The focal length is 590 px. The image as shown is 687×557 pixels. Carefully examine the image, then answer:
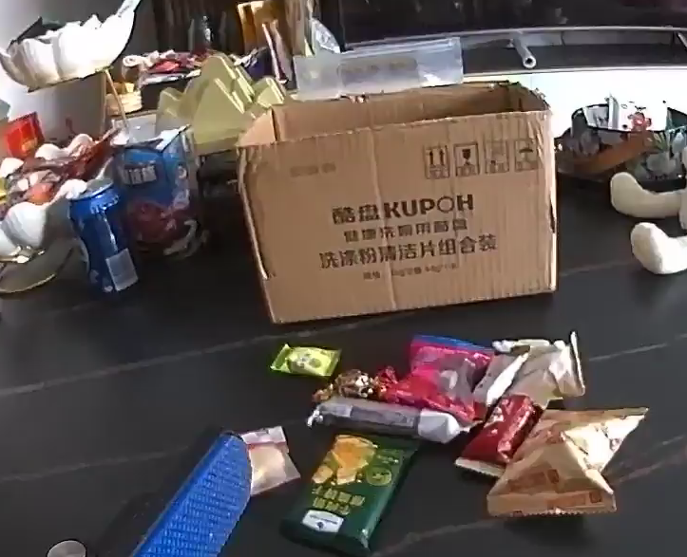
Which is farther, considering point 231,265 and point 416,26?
point 416,26

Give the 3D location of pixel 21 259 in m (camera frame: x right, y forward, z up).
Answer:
(-0.382, 0.612, 0.018)

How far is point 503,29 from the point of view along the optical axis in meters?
1.64

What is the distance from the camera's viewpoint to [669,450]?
0.935ft

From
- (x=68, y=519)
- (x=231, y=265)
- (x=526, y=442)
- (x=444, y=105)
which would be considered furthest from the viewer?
(x=231, y=265)

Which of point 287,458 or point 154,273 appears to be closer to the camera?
point 287,458

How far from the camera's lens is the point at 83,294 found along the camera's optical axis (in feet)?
1.96

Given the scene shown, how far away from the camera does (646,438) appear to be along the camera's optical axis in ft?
0.98

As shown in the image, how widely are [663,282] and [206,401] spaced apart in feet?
1.22

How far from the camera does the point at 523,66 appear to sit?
4.732 feet

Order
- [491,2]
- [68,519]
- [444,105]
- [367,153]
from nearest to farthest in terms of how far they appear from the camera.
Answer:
[68,519], [367,153], [444,105], [491,2]

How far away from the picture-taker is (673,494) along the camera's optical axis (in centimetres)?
25.8

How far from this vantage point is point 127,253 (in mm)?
564

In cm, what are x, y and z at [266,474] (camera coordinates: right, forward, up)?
(-4.9, 33.1, -11.4)

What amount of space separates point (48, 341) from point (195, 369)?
192 millimetres

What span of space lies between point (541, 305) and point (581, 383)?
0.414ft

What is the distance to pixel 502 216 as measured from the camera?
16.24 inches

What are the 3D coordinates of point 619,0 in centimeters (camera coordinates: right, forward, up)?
(81.1, 151.4, 87.2)

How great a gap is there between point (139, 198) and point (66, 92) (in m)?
2.67

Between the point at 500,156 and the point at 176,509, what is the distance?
35.1cm

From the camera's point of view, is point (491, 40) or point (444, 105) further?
point (491, 40)

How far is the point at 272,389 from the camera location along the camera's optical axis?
410mm

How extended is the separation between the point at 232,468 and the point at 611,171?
582 millimetres
